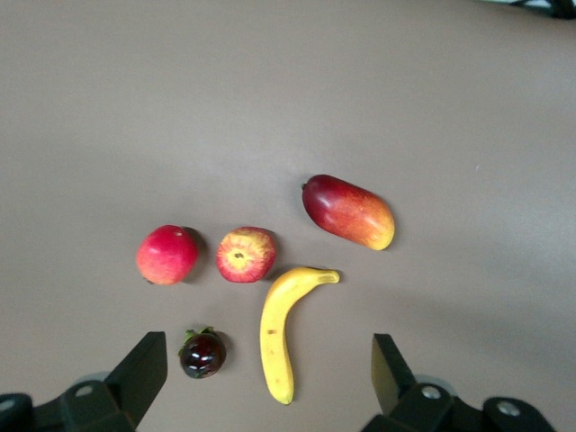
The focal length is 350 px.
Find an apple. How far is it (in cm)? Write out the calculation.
Position in the image: (247, 251)
Endpoints: (217, 254), (275, 254)
Span in pixels = 275 - 217 = 58 px
True span ~ 7.3 cm
Distance from the camera = focal length * true span / span in pixels = 350 * 7.3 / 58 = 44.1 cm
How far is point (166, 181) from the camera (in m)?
0.507
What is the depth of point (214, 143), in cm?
48.7
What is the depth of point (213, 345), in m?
0.467
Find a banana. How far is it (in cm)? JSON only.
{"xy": [299, 281], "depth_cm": 43.5}
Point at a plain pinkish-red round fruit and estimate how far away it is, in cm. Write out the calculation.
Position in the image: (166, 256)
Endpoints: (145, 278), (189, 234)
Span in pixels = sqrt((189 - 145)**2 + (278 - 234)**2) = 62 px
True span ~ 7.9 cm
Distance from the camera = focal length * true span / span in pixels = 350 * 7.9 / 62 = 44.6 cm
